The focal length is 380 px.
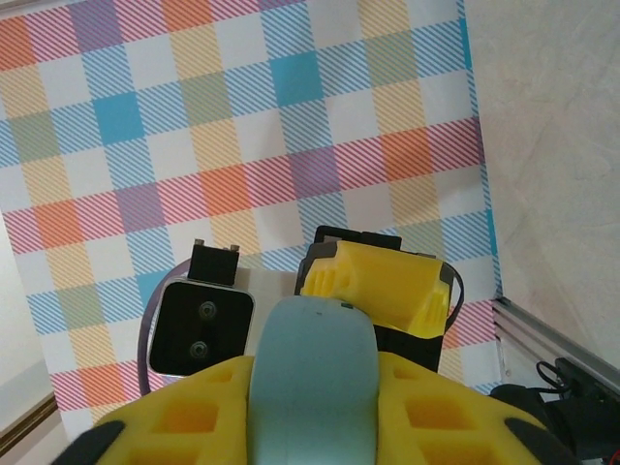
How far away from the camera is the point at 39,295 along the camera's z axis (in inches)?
30.96

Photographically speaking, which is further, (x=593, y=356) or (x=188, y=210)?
(x=188, y=210)

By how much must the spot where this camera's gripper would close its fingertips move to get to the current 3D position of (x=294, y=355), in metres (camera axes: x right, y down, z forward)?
(-0.004, -0.010, -0.013)

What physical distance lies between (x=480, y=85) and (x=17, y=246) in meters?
0.928

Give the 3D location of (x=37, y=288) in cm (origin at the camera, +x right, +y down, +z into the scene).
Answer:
(-55.8, 11.3, 78.4)

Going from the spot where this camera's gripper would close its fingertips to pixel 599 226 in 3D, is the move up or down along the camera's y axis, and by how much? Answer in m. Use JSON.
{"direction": "up", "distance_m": 0.043}

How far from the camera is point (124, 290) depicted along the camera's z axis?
2.536 feet

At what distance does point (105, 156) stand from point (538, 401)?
80.0cm

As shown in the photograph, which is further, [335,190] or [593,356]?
[335,190]

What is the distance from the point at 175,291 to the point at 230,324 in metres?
0.028

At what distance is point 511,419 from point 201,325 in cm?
13.3

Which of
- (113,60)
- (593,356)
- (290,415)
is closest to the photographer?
(290,415)

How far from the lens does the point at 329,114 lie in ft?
2.321

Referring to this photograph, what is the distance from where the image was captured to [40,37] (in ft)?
2.343

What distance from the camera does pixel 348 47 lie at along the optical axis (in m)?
0.692

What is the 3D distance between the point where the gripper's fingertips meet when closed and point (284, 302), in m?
0.019

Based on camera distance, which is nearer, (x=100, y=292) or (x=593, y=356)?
(x=593, y=356)

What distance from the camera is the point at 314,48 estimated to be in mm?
695

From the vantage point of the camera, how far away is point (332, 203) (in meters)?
0.727

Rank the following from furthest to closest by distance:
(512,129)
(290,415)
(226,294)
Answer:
(512,129)
(226,294)
(290,415)

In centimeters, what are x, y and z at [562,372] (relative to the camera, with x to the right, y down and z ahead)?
(34.4, 18.6, 50.5)

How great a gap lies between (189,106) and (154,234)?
25.9 cm

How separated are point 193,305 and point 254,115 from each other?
1.984ft

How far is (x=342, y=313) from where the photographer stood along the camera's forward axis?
93mm

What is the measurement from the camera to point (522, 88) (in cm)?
49.5

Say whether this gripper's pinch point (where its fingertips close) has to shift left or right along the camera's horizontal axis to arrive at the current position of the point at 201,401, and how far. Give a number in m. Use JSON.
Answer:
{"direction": "left", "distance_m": 0.021}

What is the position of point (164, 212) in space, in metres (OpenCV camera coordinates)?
(-0.278, -0.042, 0.747)
